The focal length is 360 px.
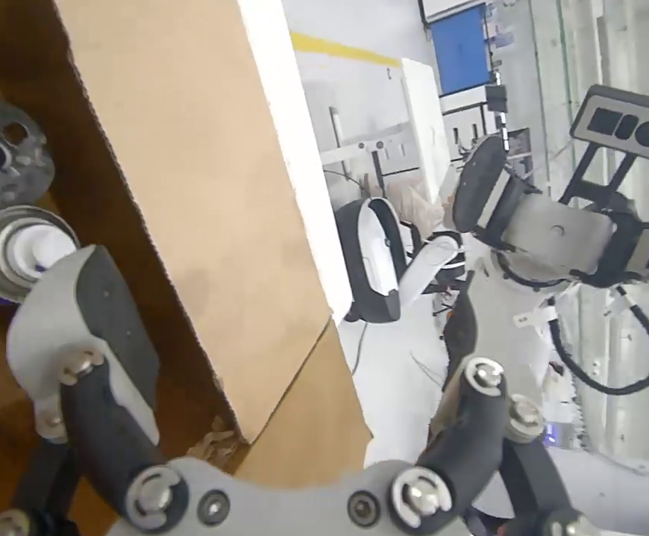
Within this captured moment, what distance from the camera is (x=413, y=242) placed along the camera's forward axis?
2326mm

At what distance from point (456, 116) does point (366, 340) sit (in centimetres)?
177.1

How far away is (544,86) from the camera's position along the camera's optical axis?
18.952 feet

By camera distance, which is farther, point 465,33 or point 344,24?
point 465,33

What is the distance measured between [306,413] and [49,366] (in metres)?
0.169

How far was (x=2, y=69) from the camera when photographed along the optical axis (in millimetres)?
187

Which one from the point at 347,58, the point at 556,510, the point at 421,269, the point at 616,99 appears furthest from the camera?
the point at 347,58

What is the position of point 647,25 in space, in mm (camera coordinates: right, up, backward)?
(4661, 3462, -4904)

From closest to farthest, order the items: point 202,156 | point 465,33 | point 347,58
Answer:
point 202,156 → point 347,58 → point 465,33

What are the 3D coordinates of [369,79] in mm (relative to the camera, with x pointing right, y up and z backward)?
(404, 1684, -3161)

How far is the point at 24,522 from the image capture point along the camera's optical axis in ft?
0.186

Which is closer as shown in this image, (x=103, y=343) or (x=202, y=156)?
(x=103, y=343)

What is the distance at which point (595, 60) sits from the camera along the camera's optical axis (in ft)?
17.604

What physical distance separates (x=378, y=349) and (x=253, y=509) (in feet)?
8.924

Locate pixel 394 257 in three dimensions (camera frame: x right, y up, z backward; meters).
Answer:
(0.407, 0.063, -2.117)

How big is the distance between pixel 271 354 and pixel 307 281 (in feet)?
0.202

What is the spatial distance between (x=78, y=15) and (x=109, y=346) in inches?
4.52

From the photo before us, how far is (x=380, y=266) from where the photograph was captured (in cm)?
198.7

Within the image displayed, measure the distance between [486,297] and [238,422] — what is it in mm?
122

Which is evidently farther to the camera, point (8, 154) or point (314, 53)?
point (314, 53)

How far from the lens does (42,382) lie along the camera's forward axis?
0.074 meters

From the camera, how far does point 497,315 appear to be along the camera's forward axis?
107 mm

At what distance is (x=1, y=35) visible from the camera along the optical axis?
0.512 ft
